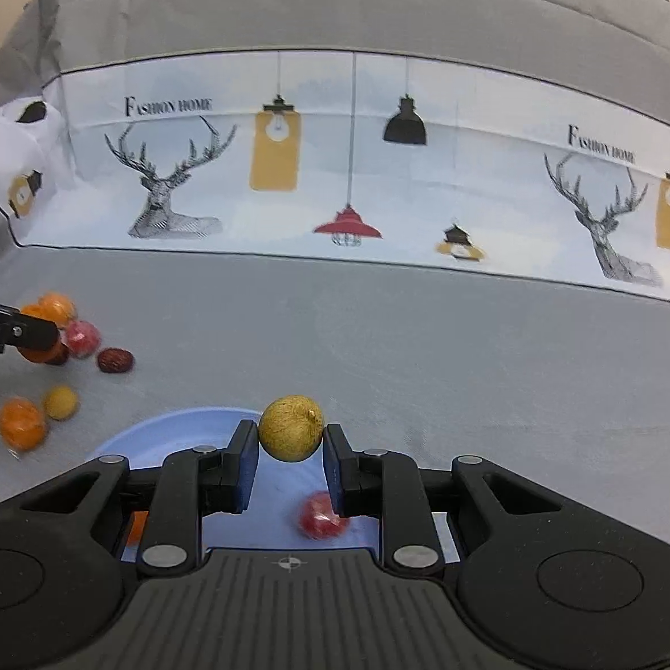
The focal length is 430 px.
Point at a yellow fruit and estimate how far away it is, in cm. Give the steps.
Position in the image: (291, 428)
Edge pixels: (280, 461), (302, 395)
Size in the image = √((302 − 280)² + (461 − 395)²) = 70 px
Real size ≈ 2.4 cm
Depth = focal length × real size ÷ size in the image = 430 × 2.4 ÷ 70 = 14.7 cm
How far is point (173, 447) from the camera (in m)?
0.274
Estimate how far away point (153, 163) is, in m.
0.553
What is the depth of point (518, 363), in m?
0.339
